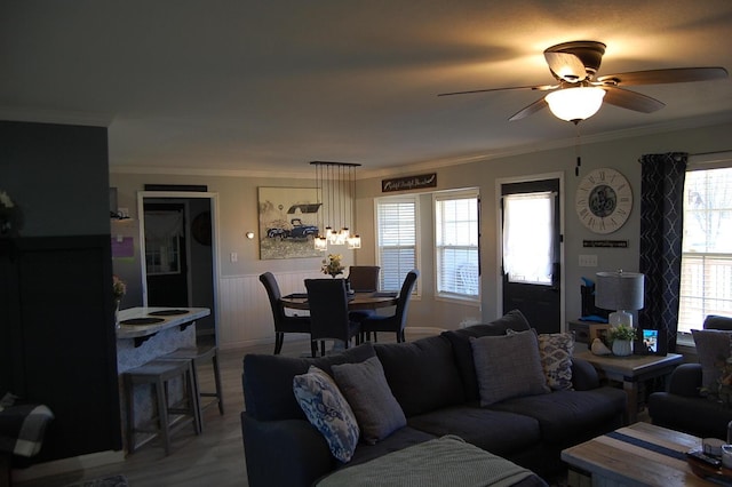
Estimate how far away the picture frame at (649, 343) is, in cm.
404.7
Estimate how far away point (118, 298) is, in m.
3.852
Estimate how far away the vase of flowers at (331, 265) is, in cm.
621.5
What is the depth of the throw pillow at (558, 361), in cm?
361.3
